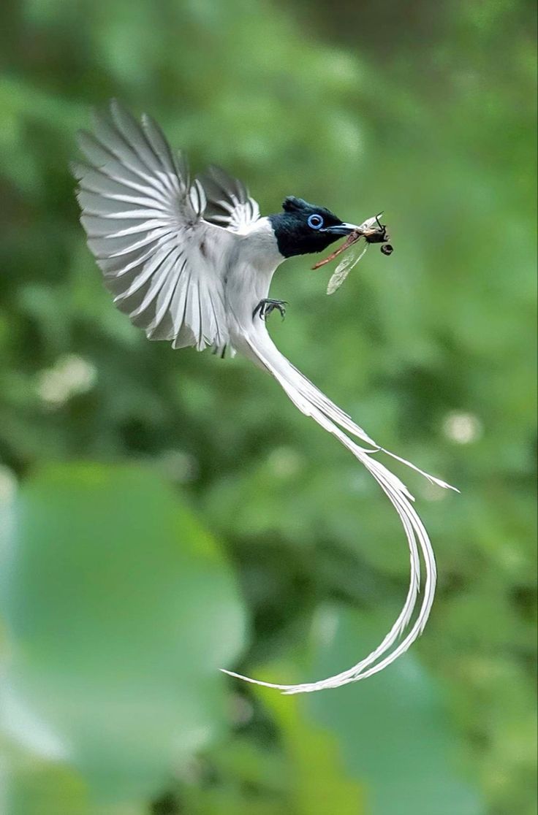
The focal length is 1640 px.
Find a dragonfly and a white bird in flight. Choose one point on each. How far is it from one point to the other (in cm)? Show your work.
Dragonfly: at (358, 251), depth: about 77.8 cm
White bird in flight: at (224, 300), depth: about 73.3 cm
Offset in the image plane: about 6.8 cm
Depth offset = 77.8 - 73.3 = 4.5 cm
Straight-line distance = sqrt(offset in the image plane^2 + depth offset^2) = sqrt(6.8^2 + 4.5^2) = 8.2 cm
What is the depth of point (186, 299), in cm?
72.9
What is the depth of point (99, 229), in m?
0.725
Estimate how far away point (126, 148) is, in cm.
75.8
